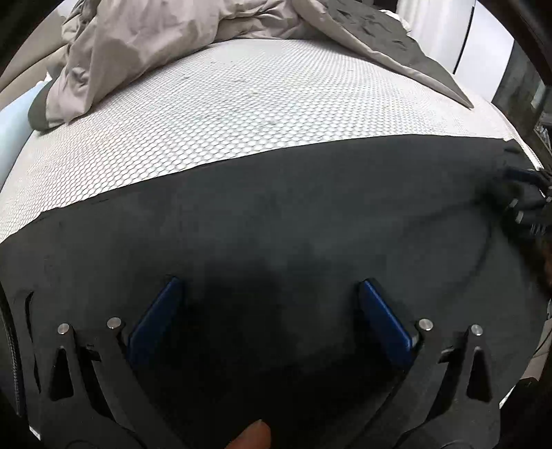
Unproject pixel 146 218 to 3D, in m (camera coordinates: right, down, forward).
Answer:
(-0.093, 0.002, 0.137)

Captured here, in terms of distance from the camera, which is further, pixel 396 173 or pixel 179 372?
pixel 396 173

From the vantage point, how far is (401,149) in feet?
0.596

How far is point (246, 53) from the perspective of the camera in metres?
0.384

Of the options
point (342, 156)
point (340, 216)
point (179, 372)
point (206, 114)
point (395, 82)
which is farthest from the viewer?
point (395, 82)

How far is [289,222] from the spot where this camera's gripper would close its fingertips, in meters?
0.032

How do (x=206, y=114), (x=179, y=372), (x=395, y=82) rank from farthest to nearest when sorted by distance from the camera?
(x=395, y=82)
(x=206, y=114)
(x=179, y=372)

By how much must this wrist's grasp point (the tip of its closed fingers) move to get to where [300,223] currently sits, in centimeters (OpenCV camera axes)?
(1.9, -2.9, 0.6)

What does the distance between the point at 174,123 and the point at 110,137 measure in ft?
0.337

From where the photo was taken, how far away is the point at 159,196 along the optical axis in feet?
0.482

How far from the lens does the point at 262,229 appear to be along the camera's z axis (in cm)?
13.4

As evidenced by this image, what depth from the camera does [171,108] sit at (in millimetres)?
245

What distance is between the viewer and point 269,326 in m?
0.103

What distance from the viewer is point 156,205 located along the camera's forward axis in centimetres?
14.2

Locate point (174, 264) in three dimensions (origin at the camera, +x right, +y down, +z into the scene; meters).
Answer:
(-0.061, 0.031, 0.120)

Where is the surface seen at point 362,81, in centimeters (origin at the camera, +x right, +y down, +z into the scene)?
(17.6, -25.8, 31.8)

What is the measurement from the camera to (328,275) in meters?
0.118

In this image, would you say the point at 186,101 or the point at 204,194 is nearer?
the point at 204,194

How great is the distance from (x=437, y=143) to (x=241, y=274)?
278 mm

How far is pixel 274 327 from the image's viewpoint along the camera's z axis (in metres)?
0.103

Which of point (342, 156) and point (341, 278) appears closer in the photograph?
point (341, 278)

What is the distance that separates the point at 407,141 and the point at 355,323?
0.201 m

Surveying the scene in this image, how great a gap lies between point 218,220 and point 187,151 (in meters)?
0.102

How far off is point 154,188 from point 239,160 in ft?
0.242

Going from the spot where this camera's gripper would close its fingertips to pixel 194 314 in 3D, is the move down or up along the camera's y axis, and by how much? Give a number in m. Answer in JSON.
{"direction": "down", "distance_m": 0.022}

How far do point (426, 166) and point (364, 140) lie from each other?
75 mm

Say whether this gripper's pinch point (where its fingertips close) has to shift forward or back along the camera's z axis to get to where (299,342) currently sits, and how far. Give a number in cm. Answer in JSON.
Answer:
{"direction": "back", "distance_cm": 3.2}
